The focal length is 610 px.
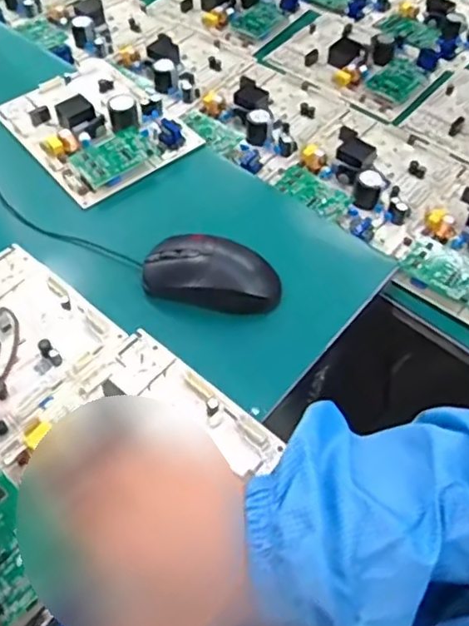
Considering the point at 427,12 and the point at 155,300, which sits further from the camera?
the point at 427,12

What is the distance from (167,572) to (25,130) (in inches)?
17.95

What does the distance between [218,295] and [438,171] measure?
0.981 ft

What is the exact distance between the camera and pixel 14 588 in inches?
14.39

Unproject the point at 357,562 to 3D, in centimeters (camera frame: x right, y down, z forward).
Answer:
(6.0, 12.1, 32.7)

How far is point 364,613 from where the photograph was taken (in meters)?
0.33

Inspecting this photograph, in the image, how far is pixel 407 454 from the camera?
1.214ft

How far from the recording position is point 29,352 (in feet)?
1.53

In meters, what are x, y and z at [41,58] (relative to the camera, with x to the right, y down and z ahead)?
(-0.231, -0.304, 0.695)

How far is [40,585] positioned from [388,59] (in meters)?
0.67

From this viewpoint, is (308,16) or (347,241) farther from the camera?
(308,16)

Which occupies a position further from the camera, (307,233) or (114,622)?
(307,233)

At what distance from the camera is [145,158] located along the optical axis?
57.3 centimetres

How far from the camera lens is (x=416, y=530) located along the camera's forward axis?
0.33m

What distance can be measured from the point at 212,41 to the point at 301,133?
0.21m

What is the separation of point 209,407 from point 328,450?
0.368ft

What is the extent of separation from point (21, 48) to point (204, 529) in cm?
61.6

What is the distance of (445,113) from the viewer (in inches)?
27.15

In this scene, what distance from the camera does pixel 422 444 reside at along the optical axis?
0.37 meters

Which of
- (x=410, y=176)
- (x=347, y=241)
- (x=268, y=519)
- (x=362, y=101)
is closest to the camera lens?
(x=268, y=519)

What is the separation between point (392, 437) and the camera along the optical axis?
394 mm

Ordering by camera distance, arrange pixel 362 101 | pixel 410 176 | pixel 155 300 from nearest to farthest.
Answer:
pixel 155 300
pixel 410 176
pixel 362 101

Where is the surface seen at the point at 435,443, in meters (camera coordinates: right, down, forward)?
(0.111, 0.070, 0.358)
